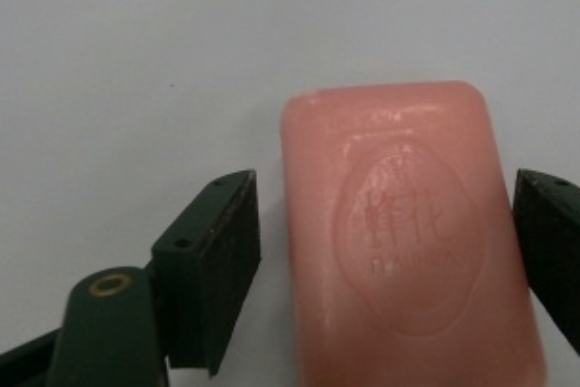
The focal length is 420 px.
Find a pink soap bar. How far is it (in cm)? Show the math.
Position in the image: (418, 332)
Opposite edges: (292, 256), (516, 239)
Size in the image = √((516 - 292)² + (256 - 239)²) = 225 px
Physical size ≈ 4.6 cm
Depth = focal length · physical size / size in the image = 420 · 4.6 / 225 = 8.6 cm
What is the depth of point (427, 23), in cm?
14.1
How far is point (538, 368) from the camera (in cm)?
7.9
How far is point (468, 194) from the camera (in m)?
0.094
